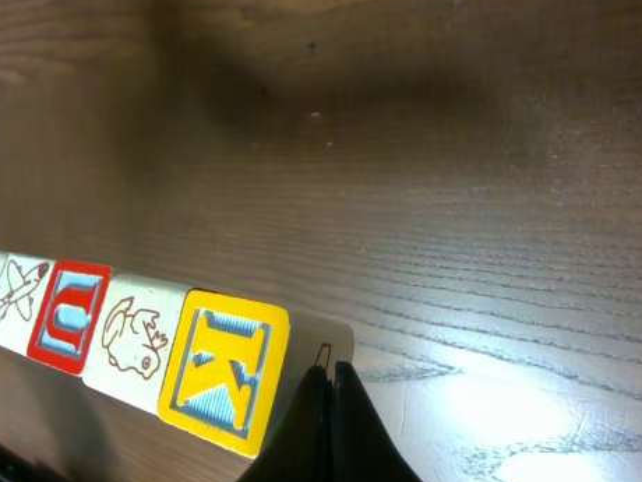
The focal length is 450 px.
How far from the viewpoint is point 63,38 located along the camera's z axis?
0.34m

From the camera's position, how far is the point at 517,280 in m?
0.20

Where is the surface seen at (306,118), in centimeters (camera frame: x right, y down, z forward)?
(-0.8, -6.6, 24.1)

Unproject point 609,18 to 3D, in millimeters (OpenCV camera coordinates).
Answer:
(108, -83, 167)

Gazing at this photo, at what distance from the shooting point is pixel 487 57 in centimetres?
19.0

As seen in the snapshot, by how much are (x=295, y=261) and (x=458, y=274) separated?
0.09 meters

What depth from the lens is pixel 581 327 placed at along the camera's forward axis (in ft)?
0.61

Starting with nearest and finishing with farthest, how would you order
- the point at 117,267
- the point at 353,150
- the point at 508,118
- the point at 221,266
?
the point at 508,118 < the point at 353,150 < the point at 221,266 < the point at 117,267

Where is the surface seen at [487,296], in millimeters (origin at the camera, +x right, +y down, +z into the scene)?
(75, 25, 205)

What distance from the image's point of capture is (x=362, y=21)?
0.22 meters

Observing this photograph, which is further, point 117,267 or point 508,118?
point 117,267

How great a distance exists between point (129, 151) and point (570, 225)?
0.28 m

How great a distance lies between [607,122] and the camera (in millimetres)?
172

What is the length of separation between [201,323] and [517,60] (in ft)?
0.53

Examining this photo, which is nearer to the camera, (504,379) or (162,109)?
(504,379)

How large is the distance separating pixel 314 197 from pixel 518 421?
14.6cm

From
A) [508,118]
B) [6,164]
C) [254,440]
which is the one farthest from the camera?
[6,164]

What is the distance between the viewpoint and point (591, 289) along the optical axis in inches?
7.21

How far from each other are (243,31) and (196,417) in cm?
21.9

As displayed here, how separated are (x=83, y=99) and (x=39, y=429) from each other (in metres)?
0.33

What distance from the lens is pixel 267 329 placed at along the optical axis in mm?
103

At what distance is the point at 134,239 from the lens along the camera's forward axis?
330 mm
